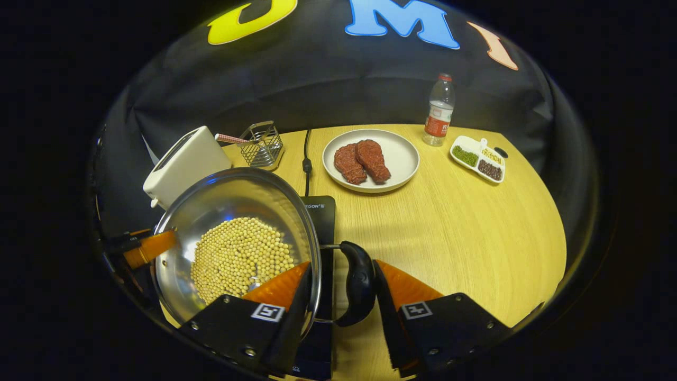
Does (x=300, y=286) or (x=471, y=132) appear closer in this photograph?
(x=300, y=286)

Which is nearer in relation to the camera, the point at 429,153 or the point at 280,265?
the point at 280,265

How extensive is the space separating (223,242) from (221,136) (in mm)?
227

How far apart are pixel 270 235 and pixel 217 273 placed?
0.354 feet

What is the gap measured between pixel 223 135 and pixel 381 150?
33.7 centimetres

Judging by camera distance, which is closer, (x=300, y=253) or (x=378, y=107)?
(x=300, y=253)

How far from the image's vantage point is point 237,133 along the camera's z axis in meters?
0.443

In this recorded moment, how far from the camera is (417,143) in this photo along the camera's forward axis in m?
0.397

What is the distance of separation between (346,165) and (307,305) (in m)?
0.282

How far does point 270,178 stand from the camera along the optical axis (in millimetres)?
178

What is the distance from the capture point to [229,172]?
19.7cm

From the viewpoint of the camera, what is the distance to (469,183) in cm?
28.9

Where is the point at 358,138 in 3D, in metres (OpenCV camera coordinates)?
(0.048, -0.159, 0.400)

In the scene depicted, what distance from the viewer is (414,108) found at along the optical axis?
16.46 inches

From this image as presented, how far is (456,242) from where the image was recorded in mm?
219

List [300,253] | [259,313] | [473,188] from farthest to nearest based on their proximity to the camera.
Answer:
[473,188] > [300,253] > [259,313]

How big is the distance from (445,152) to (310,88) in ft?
1.340

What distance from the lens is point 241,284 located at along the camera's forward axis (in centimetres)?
15.4

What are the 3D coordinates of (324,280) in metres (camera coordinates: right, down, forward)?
(-0.016, 0.102, 0.157)

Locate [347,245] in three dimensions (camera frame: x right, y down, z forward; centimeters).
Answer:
(0.7, 5.1, 14.3)

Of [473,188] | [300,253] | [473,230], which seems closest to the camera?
[300,253]

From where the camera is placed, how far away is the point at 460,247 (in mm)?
211

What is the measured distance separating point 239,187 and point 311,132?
1.138 feet
